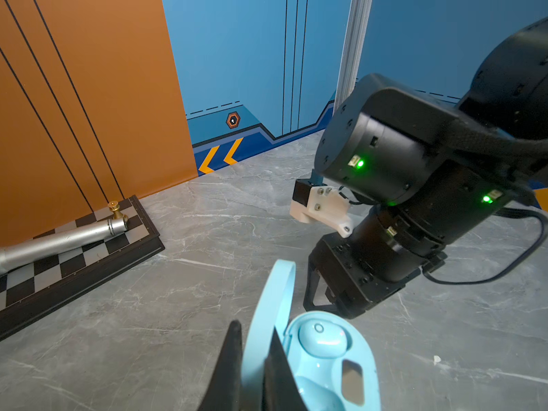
Which is nearest the camera out of the spot at (233, 259) and the open blue case @ (322, 358)? -> open blue case @ (322, 358)
Which is nearest the camera out of the spot at (231, 280) and the spot at (146, 88)? -> spot at (231, 280)
Which is nearest the camera out of the spot at (412, 310) and the spot at (269, 378)? -> spot at (269, 378)
